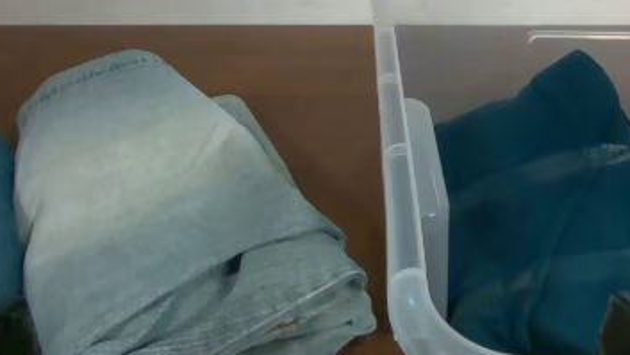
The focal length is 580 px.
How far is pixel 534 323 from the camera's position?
0.774 feet

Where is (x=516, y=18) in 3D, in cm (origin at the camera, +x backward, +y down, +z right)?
(-34.4, -9.7, 12.3)

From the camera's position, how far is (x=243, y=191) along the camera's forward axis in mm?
306

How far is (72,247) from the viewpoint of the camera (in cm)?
29.1

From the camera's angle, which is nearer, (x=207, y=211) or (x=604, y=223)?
(x=604, y=223)

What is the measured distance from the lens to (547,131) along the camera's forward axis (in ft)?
0.99

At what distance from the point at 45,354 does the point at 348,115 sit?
291 millimetres

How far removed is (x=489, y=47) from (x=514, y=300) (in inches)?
6.78

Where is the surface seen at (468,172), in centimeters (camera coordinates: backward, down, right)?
(-30.9, -0.3, 8.2)

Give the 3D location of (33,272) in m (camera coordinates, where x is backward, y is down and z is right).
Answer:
(-0.285, 0.045, -0.136)

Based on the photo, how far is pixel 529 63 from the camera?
14.15 inches

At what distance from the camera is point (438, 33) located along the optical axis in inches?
13.75

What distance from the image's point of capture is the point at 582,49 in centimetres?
35.1

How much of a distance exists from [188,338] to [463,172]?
0.16 m

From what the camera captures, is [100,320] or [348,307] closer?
[100,320]

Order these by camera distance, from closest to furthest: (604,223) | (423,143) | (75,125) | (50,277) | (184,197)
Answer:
(423,143), (604,223), (50,277), (184,197), (75,125)

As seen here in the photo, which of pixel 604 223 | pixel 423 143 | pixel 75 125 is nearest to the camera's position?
pixel 423 143

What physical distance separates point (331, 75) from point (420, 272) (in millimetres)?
383

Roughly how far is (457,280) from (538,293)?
0.130 feet

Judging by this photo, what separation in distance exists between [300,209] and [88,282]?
0.337 feet

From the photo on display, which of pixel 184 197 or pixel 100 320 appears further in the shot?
pixel 184 197

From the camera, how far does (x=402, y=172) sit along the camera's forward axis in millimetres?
193

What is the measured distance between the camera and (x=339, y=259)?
27.7 centimetres
